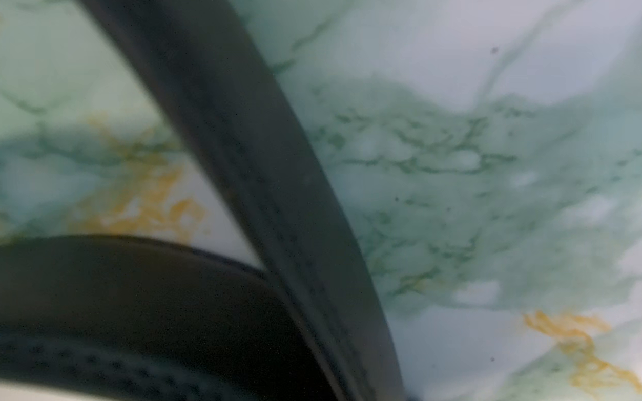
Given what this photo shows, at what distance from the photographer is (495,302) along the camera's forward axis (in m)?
0.074

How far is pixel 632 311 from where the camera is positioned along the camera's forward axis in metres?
0.069

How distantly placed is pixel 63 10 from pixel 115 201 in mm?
33

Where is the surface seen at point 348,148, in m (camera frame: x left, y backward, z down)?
(-0.006, -0.070, -0.009)

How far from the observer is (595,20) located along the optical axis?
0.055 m

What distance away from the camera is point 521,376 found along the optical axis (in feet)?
0.262

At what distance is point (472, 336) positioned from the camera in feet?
0.257

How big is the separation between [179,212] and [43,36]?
36 millimetres

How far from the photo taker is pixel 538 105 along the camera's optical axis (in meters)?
0.060

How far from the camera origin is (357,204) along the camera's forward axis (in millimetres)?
73

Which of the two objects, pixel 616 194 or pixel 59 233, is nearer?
pixel 616 194

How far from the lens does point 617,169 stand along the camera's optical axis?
0.200 ft

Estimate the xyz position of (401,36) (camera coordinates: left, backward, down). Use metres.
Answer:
(-0.015, -0.062, -0.027)

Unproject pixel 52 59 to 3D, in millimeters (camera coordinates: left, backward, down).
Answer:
(48, -75, -23)

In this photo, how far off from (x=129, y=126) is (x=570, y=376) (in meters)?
0.116

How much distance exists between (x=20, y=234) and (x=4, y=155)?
1.7cm

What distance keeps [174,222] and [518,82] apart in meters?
0.075

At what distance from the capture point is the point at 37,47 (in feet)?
0.244

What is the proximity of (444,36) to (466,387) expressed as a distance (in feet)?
0.260

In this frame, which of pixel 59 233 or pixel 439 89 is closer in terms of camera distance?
pixel 439 89
